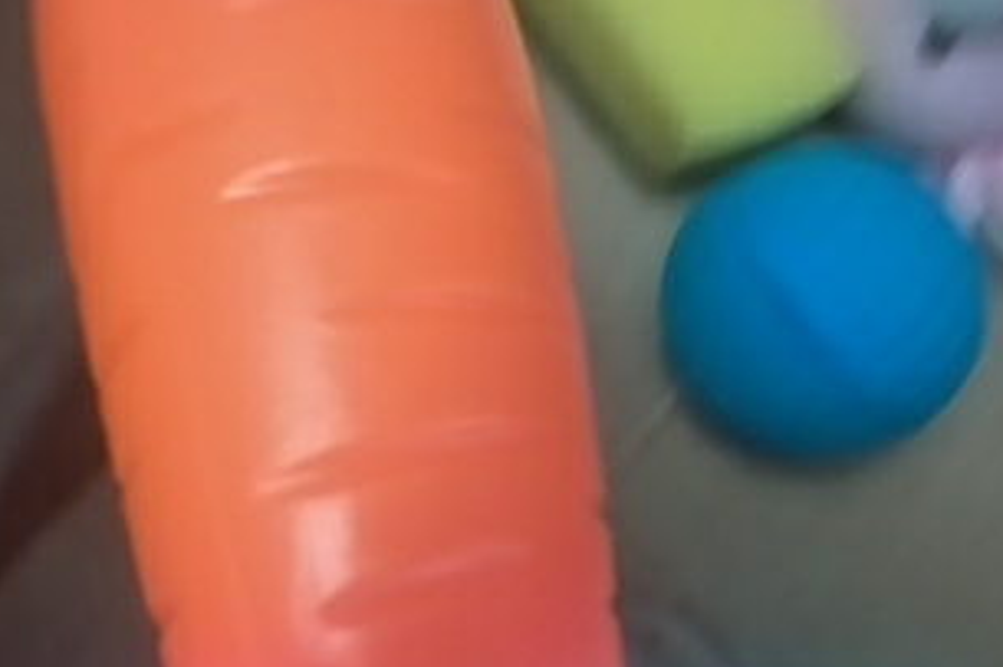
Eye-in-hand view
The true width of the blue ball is 39mm.
